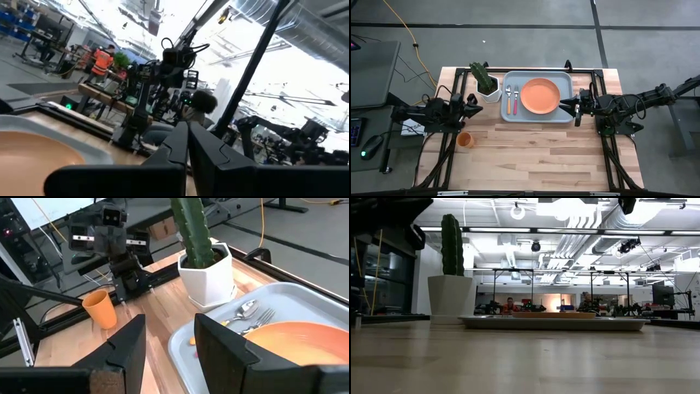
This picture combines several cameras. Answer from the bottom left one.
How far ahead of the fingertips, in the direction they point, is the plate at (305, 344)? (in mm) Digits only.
235
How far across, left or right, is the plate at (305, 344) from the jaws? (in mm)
right: 278
